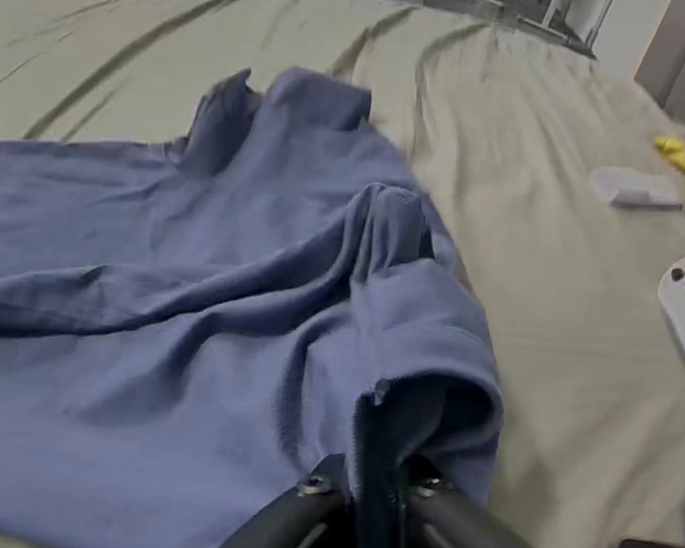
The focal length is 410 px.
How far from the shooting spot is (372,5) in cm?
66.6

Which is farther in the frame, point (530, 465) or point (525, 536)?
point (530, 465)

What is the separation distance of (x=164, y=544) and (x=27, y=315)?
5.90 inches

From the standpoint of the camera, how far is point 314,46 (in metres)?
0.489

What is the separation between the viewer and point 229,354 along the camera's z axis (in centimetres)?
20.1

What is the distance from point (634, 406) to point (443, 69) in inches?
18.36

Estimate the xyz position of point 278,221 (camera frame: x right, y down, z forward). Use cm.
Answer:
(-4.4, -3.6, 27.5)

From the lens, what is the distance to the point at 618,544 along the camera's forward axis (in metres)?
0.167

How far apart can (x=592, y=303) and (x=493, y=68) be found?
432 mm

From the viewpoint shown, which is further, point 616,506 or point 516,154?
point 516,154

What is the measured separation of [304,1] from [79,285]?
0.649m

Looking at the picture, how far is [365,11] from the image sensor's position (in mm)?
629

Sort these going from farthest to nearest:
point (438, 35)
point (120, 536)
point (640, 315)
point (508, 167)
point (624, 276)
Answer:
point (438, 35), point (508, 167), point (624, 276), point (640, 315), point (120, 536)

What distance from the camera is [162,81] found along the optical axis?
390 millimetres

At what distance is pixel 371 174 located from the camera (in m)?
0.314

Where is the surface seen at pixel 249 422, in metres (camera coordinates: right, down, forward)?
(-0.043, 0.067, 0.177)

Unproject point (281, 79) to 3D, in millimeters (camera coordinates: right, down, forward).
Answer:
(-58, -179, 352)

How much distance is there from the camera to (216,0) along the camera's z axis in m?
0.595

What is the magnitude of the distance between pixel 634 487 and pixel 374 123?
14.66 inches

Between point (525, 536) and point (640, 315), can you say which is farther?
point (640, 315)

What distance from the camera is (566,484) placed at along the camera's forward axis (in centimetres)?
19.2

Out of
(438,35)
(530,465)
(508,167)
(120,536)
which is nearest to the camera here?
(120,536)

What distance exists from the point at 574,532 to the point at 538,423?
70 mm
